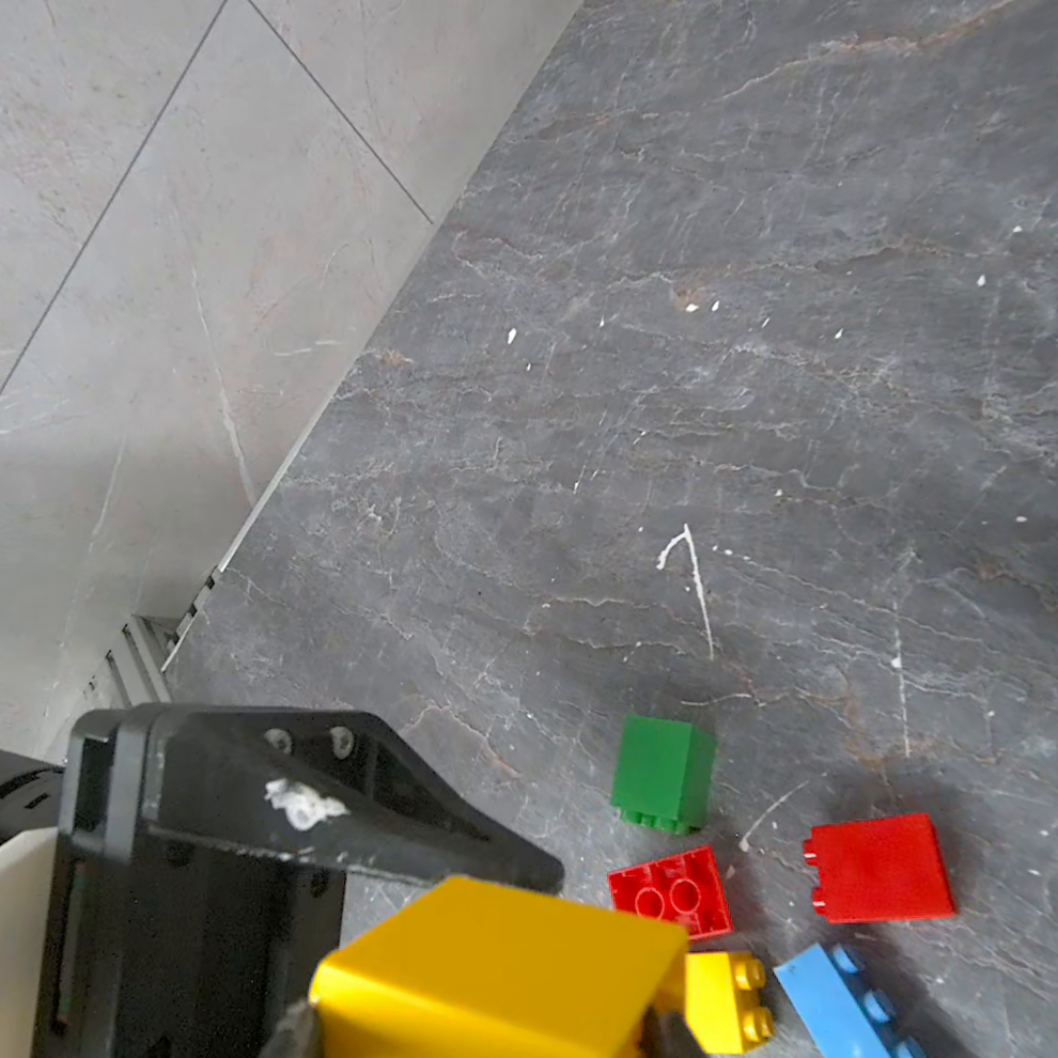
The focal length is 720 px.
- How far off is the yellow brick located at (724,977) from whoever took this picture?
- 26.7 centimetres
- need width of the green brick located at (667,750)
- 3.9 centimetres
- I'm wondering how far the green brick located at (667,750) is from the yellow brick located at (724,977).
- 8.4 centimetres
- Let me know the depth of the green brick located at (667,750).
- 30.6 centimetres
